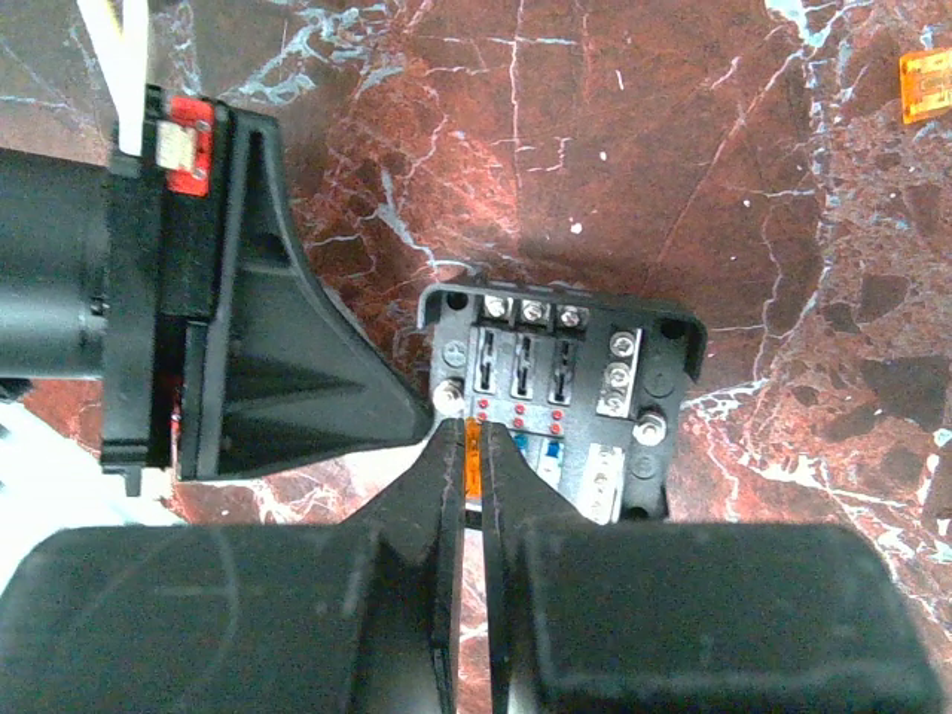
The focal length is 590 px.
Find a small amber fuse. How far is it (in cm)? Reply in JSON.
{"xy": [924, 70], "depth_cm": 16.7}
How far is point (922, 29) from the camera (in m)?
0.167
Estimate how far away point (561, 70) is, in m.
0.189
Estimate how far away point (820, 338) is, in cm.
19.2
